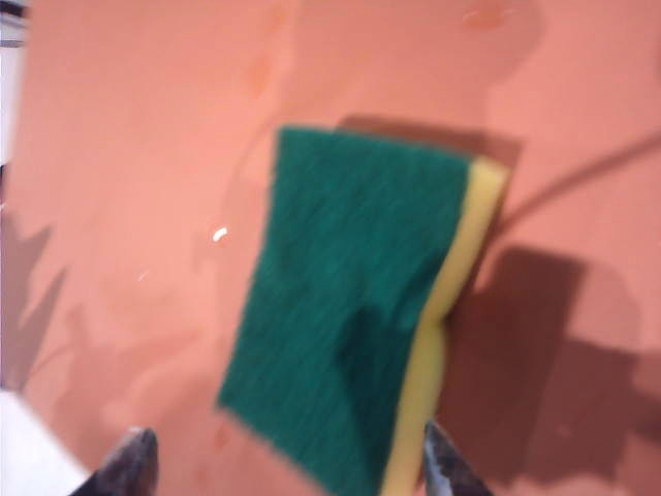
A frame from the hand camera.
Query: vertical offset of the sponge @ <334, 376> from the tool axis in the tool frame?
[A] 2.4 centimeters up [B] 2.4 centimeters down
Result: [B] 2.4 centimeters down
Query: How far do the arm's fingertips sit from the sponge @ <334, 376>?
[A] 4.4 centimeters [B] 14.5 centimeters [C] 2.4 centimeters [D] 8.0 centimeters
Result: [A] 4.4 centimeters
